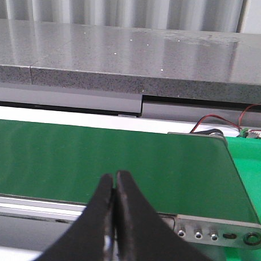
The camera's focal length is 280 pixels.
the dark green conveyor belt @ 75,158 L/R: left
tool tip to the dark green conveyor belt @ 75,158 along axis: 19.2 cm
